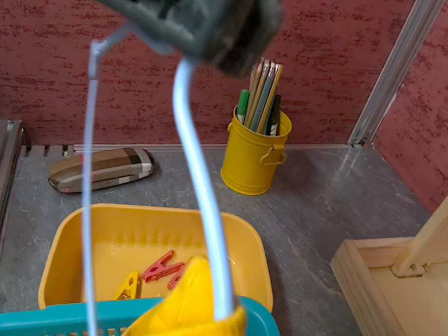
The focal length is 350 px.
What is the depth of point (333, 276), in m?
0.509
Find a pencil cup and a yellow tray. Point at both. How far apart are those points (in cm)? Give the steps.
Pencil cup: at (256, 152), depth ≈ 54.4 cm
Yellow tray: at (134, 233), depth ≈ 46.6 cm
Gap across the image ≈ 20.4 cm
Depth gap = 54.4 − 46.6 = 7.8 cm
Total distance = √(gap across the image² + depth gap²) = √(20.4² + 7.8²) = 21.8 cm
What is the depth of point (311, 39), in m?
0.653
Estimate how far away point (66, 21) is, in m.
0.539
